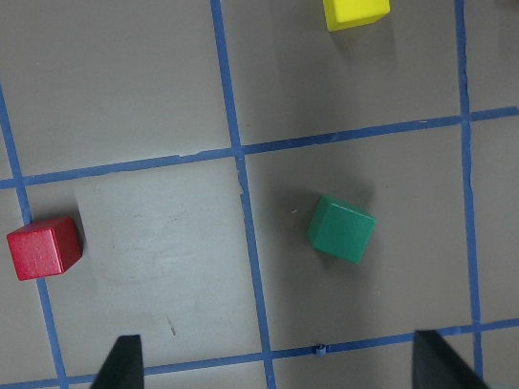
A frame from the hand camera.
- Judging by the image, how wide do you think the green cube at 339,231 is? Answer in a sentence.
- The green cube at 339,231 measures 2.3 in across.
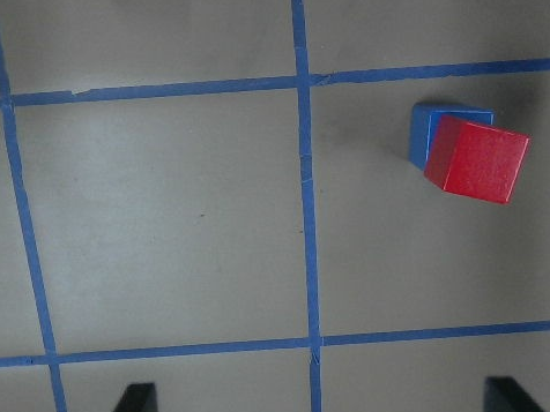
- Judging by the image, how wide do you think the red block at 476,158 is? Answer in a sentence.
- The red block at 476,158 measures 2.4 in across.
